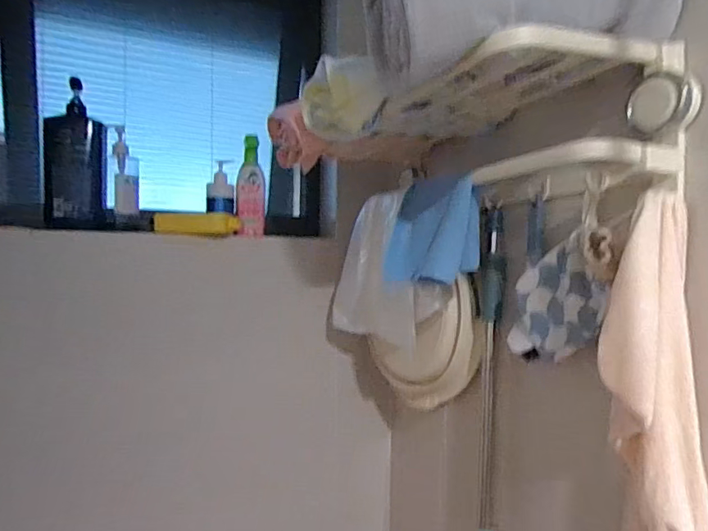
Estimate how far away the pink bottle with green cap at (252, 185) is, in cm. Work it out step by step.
Edge pixels: (251, 134), (251, 236)
Real span: about 22.2 cm
Apparent span = 236 - 134 = 102 px
Focal length: about 480 px
Distance from the camera = focal length * real span / apparent span = 480 * 22.2 / 102 = 104.5 cm
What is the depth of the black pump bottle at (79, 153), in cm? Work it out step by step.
Edge pixels: (75, 76), (74, 229)
Real span: about 30.1 cm
Apparent span = sqrt((75 - 74)^2 + (229 - 76)^2) = 153 px
Distance from the camera = focal length * real span / apparent span = 480 * 30.1 / 153 = 94.4 cm
